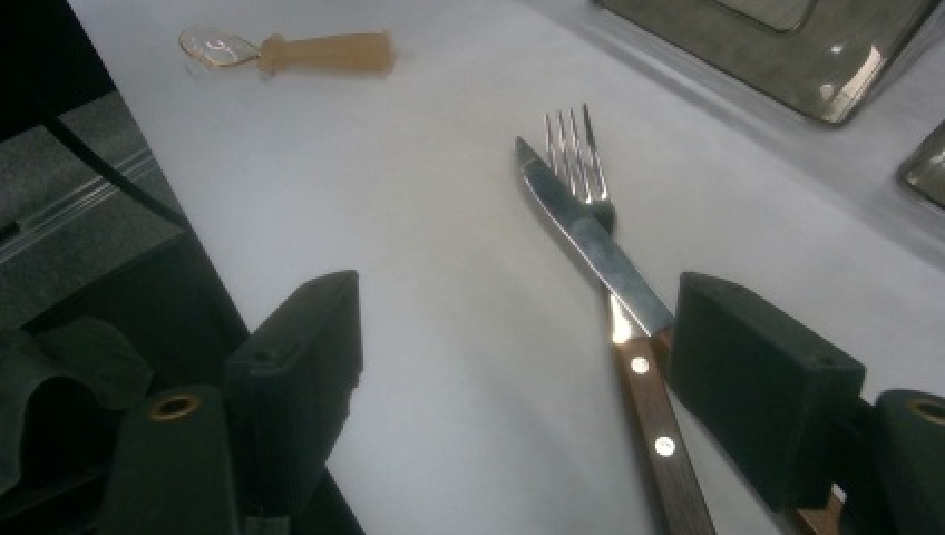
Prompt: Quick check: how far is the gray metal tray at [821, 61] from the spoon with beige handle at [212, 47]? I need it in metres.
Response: 0.324 m

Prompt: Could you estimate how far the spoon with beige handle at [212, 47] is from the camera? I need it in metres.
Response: 0.299 m

